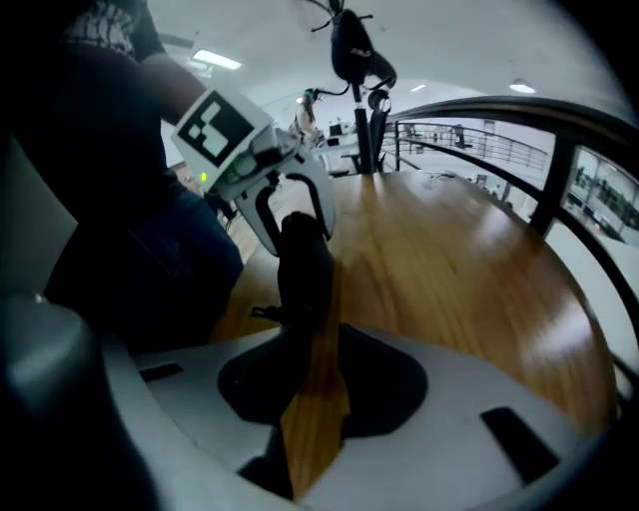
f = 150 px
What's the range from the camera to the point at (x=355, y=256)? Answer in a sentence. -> The point at (x=355, y=256) appears at a camera distance of 21.5 centimetres.
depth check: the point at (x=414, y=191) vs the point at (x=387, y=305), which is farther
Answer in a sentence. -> When the point at (x=414, y=191) and the point at (x=387, y=305) are compared by camera distance, the farther is the point at (x=414, y=191).
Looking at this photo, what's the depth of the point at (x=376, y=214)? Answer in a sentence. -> From the viewpoint of this photo, the point at (x=376, y=214) is 29.0 centimetres away.
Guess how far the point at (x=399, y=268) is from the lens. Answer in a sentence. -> From where the picture was taken, the point at (x=399, y=268) is about 18.2 centimetres away.
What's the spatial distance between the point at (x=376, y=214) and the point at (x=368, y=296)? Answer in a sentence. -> The real-world distance between the point at (x=376, y=214) and the point at (x=368, y=296) is approximately 18.6 centimetres.
